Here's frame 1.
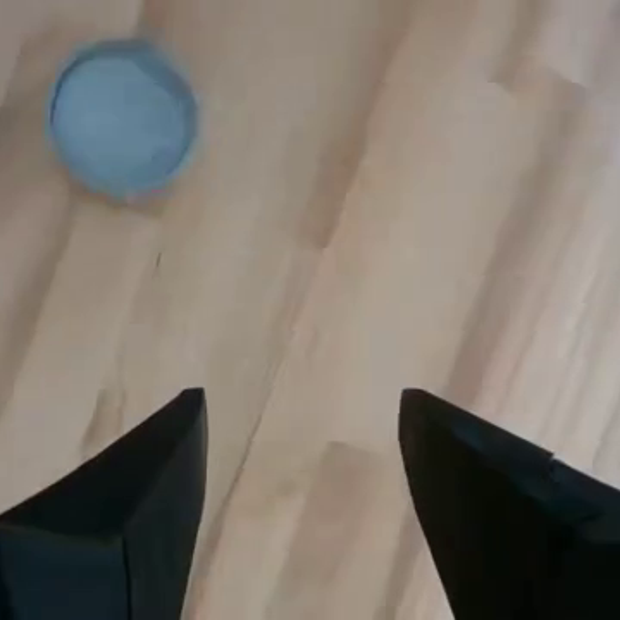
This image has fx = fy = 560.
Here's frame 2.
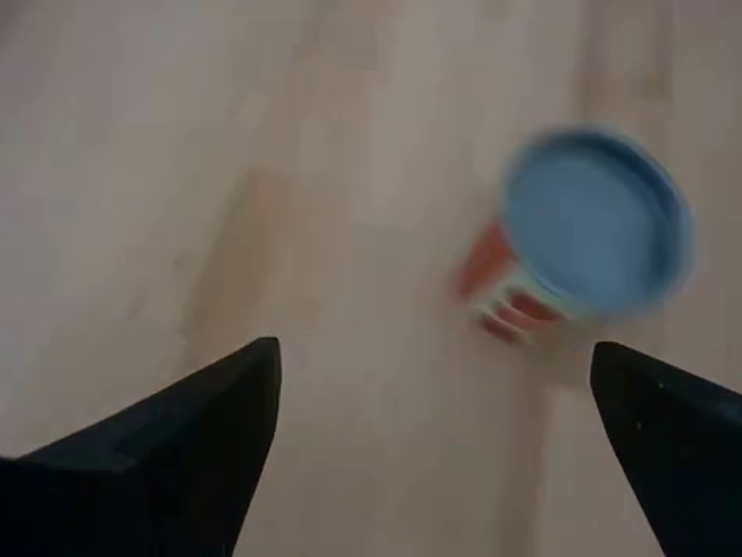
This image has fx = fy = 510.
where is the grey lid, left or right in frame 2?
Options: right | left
right
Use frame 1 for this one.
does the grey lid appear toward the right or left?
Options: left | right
left
